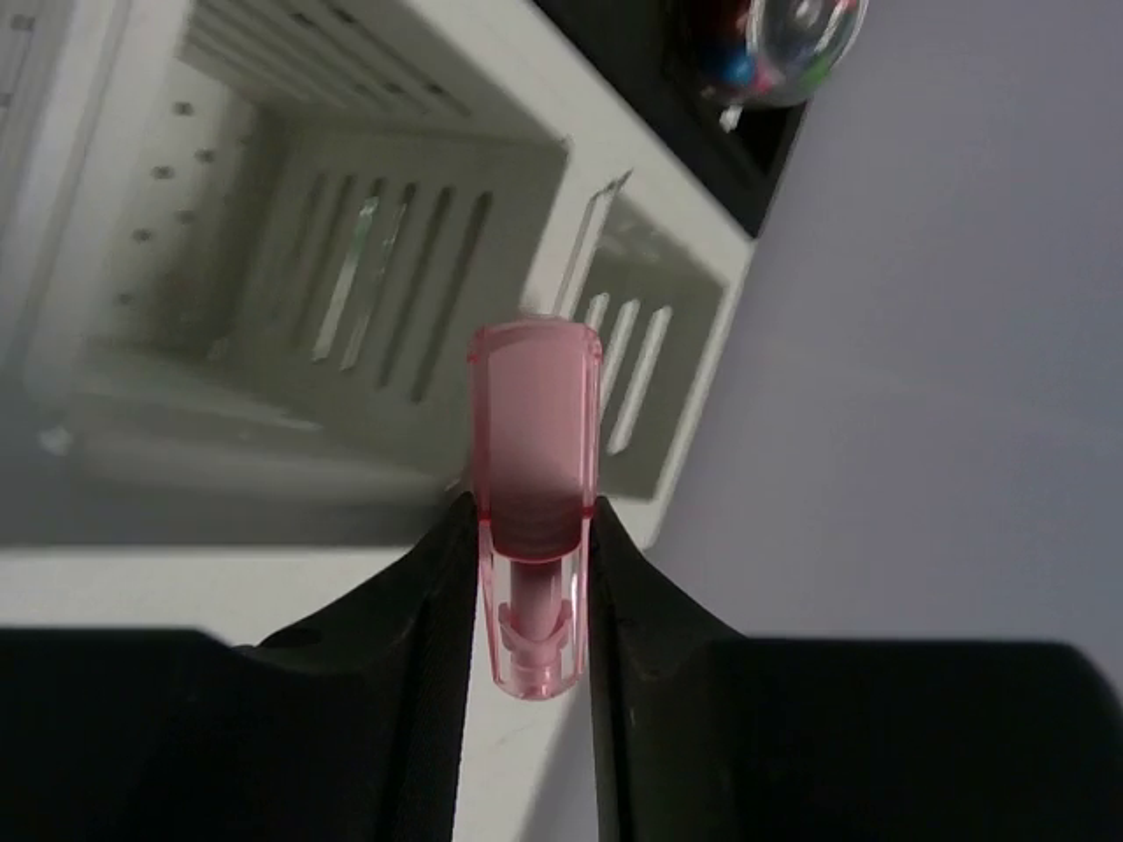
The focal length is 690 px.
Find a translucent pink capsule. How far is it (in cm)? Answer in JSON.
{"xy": [536, 413], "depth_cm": 13.7}
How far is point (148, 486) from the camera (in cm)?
9.6
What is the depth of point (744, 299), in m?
0.52
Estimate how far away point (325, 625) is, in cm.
8.0
